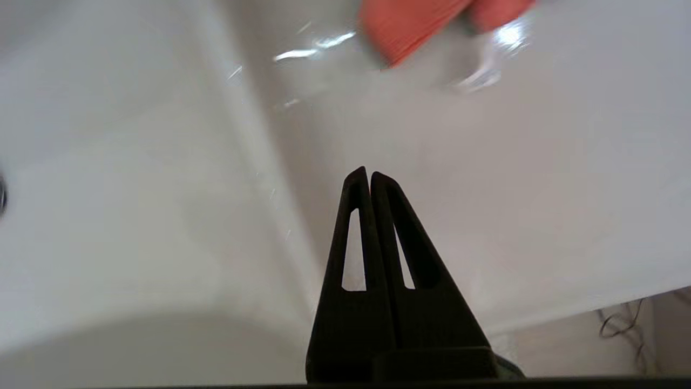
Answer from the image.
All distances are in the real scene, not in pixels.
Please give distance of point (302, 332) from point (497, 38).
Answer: 27.5 cm.
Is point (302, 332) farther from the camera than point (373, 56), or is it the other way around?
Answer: Point (302, 332).
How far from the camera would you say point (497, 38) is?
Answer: 21.7 cm.
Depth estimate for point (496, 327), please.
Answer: 27.1 cm.
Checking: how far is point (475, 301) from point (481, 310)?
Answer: 1.0 cm.
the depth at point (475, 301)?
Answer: 26.9 cm.
